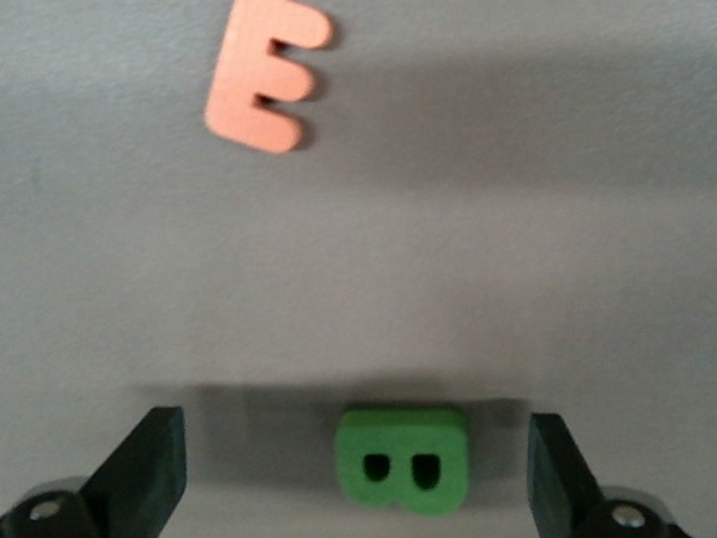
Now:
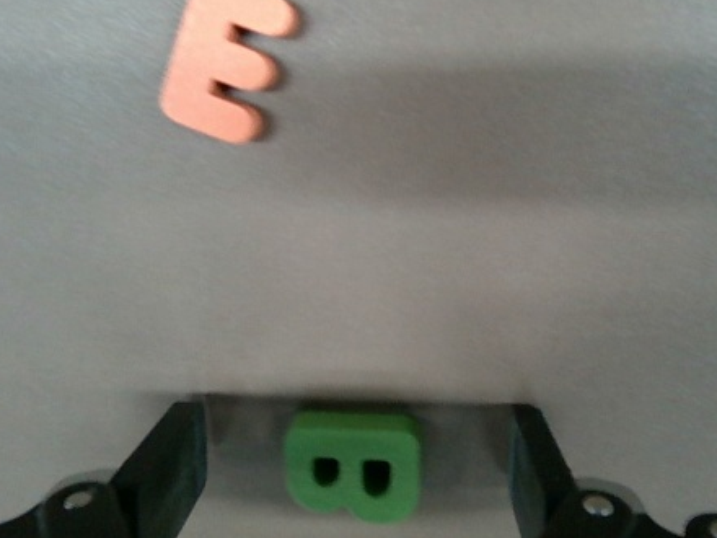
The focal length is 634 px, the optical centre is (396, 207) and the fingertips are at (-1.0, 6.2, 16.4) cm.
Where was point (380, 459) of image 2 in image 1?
[429, 452]
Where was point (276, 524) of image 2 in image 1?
[325, 521]
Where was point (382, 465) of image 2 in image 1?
[431, 459]
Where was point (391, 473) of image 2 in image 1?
[441, 466]
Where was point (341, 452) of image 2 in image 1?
[391, 447]
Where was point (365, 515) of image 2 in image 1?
[416, 509]
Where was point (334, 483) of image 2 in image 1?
[386, 478]
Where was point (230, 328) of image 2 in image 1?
[277, 330]
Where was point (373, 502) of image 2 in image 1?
[424, 496]
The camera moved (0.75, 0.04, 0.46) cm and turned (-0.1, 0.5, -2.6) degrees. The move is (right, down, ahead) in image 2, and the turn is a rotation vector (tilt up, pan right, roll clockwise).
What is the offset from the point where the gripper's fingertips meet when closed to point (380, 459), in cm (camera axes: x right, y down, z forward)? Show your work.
Match in image 1: (429, 452)
Lens distortion: small
With the camera's turn undone = (429, 452) rotated by (0.1, -0.5, 2.6) degrees = (412, 452)
Shift in x = 412 − 380 = 32 px
Pixels from centre = 412 − 396 = 16 px
Depth = (focal length × move right − pixels from centre × move ahead) / shift = (634 × 0.75 − 16 × 0.46) / 32 = (475.5 − 7.36) / 32 = 468.14 / 32 = 14.6 cm
Right of the camera = (x − centre x) × depth / focal length = (380 − 396) × 14.6 / 634 = -0.4 cm
Down from the camera = (y − centre y) × depth / focal length = (459 − 207) × 14.6 / 634 = 5.8 cm
Offset = (right, down, depth) − fingertips = (-0.4, 5.8, 14.6) − (-1.0, 6.2, 16.4) = (0.6, -0.4, -1.8) cm
Between the fingers? yes
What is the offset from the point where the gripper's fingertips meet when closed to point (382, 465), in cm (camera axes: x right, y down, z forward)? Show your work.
Match in image 1: (431, 459)
Lens distortion: small
With the camera's turn undone = (431, 459) rotated by (0.1, -0.5, 2.6) degrees = (414, 459)
Shift in x = 414 − 382 = 32 px
Pixels from centre = 414 − 396 = 18 px
Depth = (focal length × move right − pixels from centre × move ahead) / shift = (634 × 0.75 − 18 × 0.46) / 32 = (475.5 − 8.28) / 32 = 467.22 / 32 = 14.6 cm
Right of the camera = (x − centre x) × depth / focal length = (382 − 396) × 14.6 / 634 = -0.3 cm
Down from the camera = (y − centre y) × depth / focal length = (465 − 207) × 14.6 / 634 = 5.9 cm
Offset = (right, down, depth) − fingertips = (-0.3, 5.9, 14.6) − (-1.0, 6.2, 16.4) = (0.7, -0.3, -1.8) cm
Between the fingers? yes
